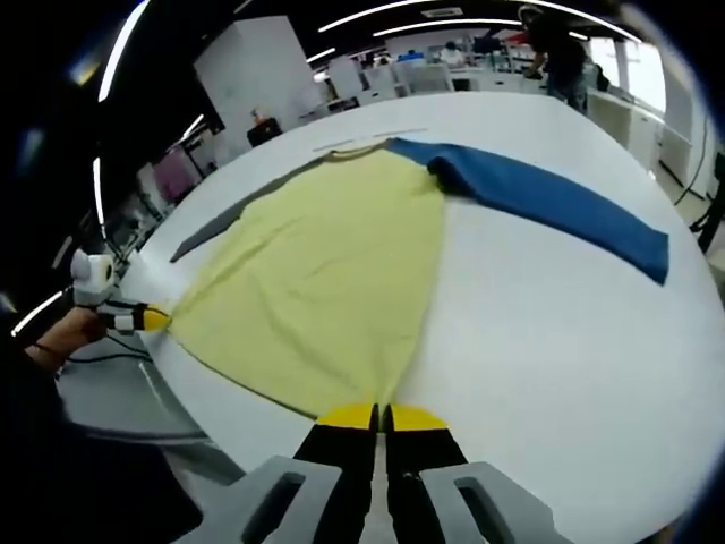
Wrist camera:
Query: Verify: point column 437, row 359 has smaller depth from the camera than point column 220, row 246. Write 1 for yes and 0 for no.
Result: 1
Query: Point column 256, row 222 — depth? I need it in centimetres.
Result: 32.0cm.
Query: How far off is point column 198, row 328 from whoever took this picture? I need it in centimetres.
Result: 22.3cm.
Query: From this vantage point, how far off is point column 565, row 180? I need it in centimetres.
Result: 18.6cm.
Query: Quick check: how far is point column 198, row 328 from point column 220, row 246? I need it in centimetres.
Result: 16.4cm.
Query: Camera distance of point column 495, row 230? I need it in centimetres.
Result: 17.4cm.
